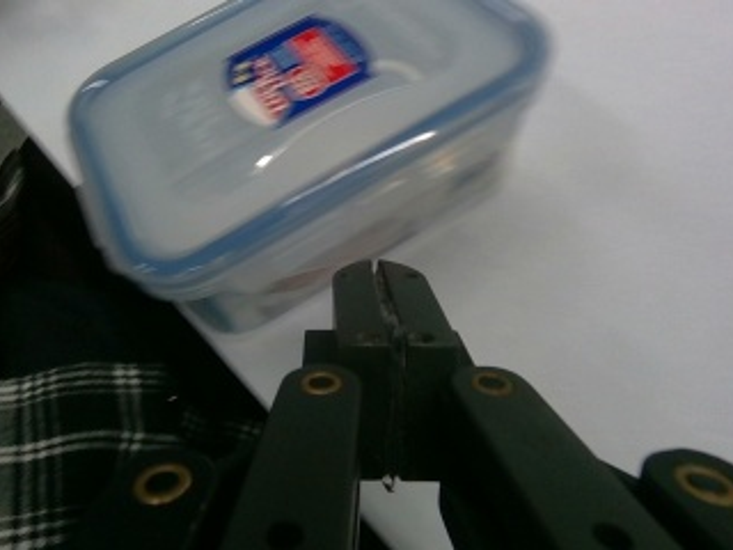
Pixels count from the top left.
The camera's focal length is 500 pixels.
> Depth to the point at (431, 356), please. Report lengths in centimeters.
7.6 centimeters.
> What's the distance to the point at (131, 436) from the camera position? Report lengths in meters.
0.187 meters.
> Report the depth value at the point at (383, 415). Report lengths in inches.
3.0 inches.
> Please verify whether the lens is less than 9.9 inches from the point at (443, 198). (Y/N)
Y.
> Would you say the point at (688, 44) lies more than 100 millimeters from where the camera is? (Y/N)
Y.
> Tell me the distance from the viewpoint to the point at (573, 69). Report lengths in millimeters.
192 millimeters.
